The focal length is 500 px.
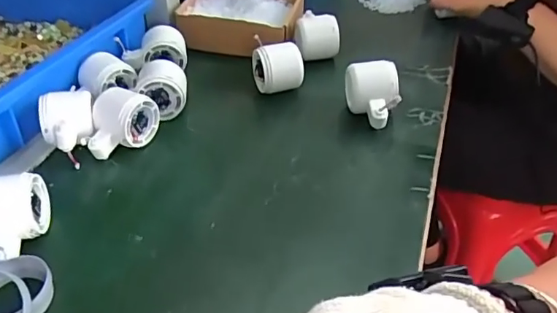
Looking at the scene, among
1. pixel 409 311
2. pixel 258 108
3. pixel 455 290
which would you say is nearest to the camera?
pixel 409 311

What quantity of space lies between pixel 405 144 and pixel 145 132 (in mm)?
298

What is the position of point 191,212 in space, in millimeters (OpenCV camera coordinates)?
(-86, 56, 491)

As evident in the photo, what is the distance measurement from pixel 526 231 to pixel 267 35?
696mm

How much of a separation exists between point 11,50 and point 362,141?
511 millimetres

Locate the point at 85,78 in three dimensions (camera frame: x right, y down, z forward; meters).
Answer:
(-0.235, -0.095, 0.608)

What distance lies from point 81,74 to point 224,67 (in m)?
0.198

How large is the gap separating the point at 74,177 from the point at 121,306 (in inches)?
7.61

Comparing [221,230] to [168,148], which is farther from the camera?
[168,148]

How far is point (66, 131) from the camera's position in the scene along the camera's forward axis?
536 millimetres

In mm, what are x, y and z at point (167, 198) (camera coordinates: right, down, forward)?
(-113, 42, 504)

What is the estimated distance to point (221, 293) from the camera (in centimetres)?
41.7

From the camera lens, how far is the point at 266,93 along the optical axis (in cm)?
66.7

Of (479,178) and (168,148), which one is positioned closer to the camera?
(168,148)

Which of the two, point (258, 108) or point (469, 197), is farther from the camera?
point (469, 197)

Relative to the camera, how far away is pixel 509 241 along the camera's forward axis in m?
1.051

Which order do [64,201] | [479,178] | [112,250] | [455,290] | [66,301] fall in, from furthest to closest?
[479,178] → [64,201] → [112,250] → [66,301] → [455,290]

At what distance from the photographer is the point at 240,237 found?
471 millimetres

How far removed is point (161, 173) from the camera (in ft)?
1.757

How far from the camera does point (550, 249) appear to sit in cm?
124.9

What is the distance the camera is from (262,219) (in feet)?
1.615

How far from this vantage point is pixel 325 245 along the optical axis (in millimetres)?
473

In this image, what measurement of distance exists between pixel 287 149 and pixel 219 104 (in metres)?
0.136
